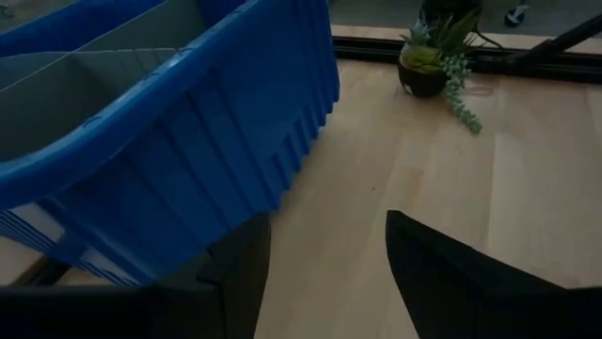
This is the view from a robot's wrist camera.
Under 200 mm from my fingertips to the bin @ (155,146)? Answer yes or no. yes
